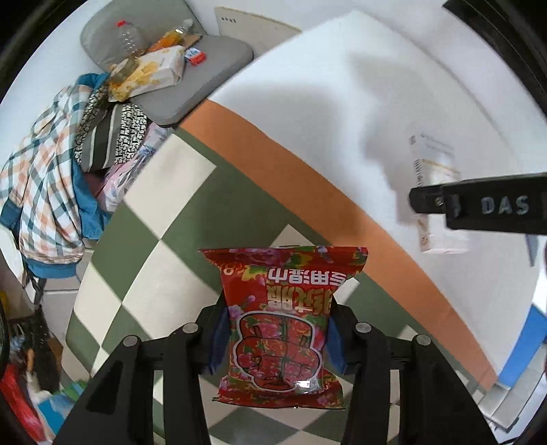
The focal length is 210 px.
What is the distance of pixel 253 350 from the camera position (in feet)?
0.295

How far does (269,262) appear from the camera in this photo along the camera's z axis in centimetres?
10.0

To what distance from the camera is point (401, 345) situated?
0.066 meters

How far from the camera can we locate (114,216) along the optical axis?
15.9 centimetres

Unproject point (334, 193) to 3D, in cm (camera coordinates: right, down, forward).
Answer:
(4.7, -3.1, 16.1)

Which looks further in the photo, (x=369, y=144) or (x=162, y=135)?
(x=162, y=135)

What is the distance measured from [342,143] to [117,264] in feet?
0.764

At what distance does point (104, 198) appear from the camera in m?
0.525

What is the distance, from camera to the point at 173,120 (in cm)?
49.5

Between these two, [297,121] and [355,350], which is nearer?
[355,350]

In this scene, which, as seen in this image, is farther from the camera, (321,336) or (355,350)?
(321,336)

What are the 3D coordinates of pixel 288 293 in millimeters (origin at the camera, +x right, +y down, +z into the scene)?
(6, 28, 94)

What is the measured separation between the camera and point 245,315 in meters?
0.094

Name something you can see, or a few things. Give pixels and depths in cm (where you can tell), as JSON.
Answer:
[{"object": "orange band", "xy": [307, 178]}, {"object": "grey cushion", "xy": [204, 68], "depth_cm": 47.2}, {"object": "red flowered soft packet", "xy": [283, 322], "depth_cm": 9.2}, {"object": "green-and-white checkered cloth", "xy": [170, 223], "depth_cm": 15.9}]

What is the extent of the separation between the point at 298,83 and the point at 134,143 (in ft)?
1.979

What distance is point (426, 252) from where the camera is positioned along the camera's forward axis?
0.508ft

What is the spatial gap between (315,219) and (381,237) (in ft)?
0.194

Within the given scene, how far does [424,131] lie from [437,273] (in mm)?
150
